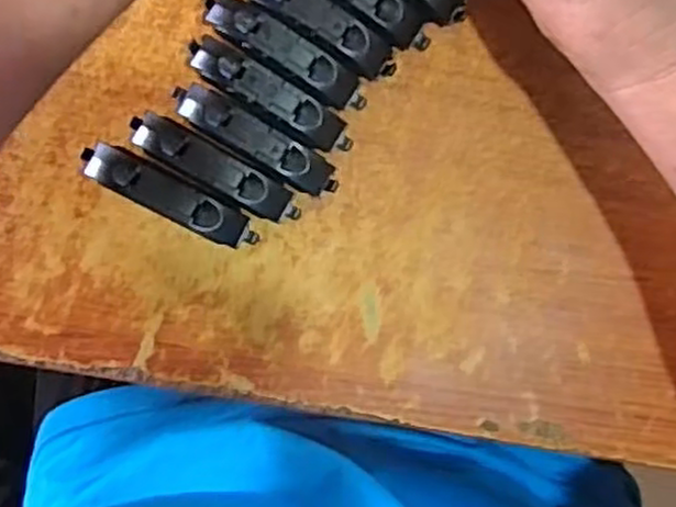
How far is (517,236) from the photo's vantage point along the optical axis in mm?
379

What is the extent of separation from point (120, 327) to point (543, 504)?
247 millimetres

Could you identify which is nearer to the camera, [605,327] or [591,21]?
[591,21]

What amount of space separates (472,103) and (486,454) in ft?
0.656

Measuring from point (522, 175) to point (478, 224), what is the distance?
0.032m

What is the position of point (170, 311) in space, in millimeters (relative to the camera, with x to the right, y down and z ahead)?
(-76, 26, 370)

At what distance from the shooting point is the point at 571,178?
1.248ft

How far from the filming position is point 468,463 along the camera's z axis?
44.7 cm

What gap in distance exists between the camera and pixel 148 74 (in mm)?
364

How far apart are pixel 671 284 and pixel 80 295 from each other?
280mm

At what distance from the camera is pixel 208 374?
1.223ft

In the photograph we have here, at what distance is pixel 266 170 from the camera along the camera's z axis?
0.354m

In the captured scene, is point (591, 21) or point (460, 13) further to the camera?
point (460, 13)

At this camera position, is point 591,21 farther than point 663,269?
No

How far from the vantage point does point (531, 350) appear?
385 millimetres

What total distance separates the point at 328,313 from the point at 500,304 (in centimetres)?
8.3

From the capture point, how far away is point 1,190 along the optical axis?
36.1 centimetres

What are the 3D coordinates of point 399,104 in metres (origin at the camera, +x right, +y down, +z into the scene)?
(0.029, -0.070, 0.373)

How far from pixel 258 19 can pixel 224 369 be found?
15.8 cm

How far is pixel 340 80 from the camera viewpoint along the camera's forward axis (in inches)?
14.06

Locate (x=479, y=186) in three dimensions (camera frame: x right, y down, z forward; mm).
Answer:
(67, -32, 377)
